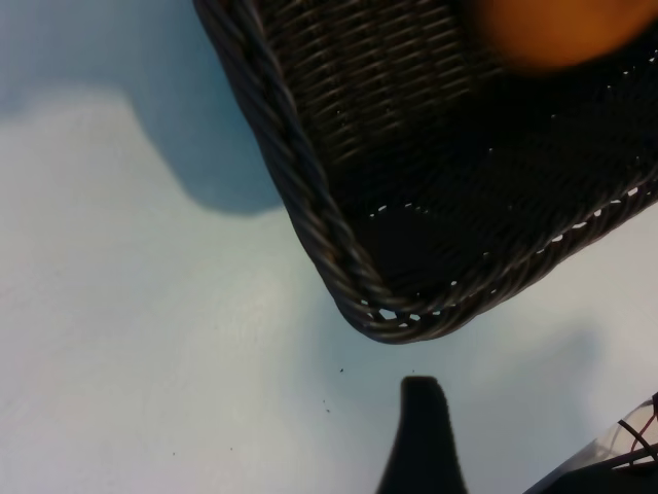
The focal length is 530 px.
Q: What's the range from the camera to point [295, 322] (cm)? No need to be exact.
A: Roughly 24 cm from the viewpoint.
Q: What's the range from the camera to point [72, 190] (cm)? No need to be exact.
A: Roughly 19 cm from the viewpoint.
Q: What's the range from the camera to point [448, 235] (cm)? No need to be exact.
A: Roughly 21 cm from the viewpoint.
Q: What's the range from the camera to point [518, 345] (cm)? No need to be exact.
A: Roughly 30 cm from the viewpoint.
